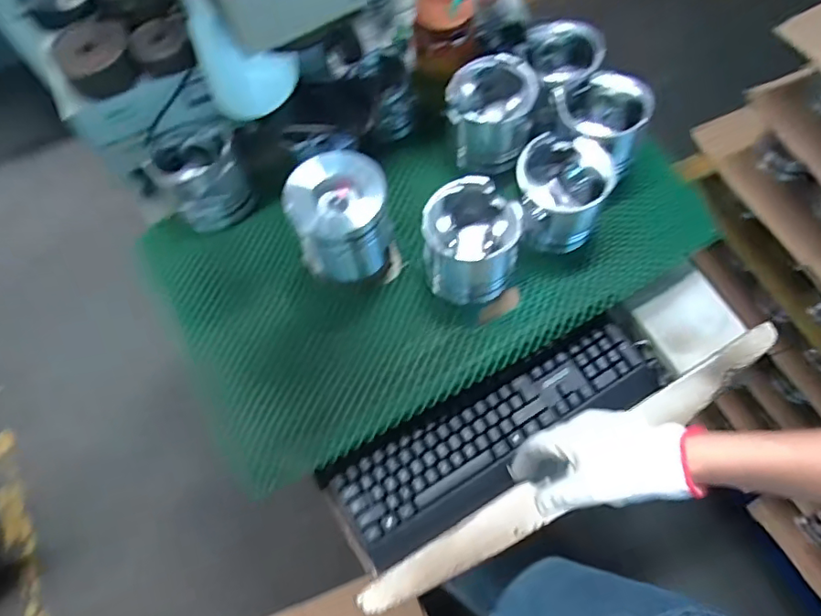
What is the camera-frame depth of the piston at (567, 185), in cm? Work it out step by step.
Opposite edges: (562, 135), (562, 254)
Physical size across the line of sight ≈ 14.9 cm
Size in the image = 254 − 135 = 119 px
Focal length ≈ 550 px
Depth = focal length × physical size ÷ size in the image = 550 × 14.9 ÷ 119 = 68.9 cm
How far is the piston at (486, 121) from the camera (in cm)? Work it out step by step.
Opposite edges: (492, 54), (492, 175)
Physical size across the line of sight ≈ 16.4 cm
Size in the image = 175 − 54 = 121 px
Depth = focal length × physical size ÷ size in the image = 550 × 16.4 ÷ 121 = 74.5 cm
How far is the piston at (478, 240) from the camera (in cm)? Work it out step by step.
Opposite edges: (472, 175), (472, 305)
Physical size across the line of sight ≈ 15.7 cm
Size in the image = 305 − 175 = 130 px
Depth = focal length × physical size ÷ size in the image = 550 × 15.7 ÷ 130 = 66.4 cm
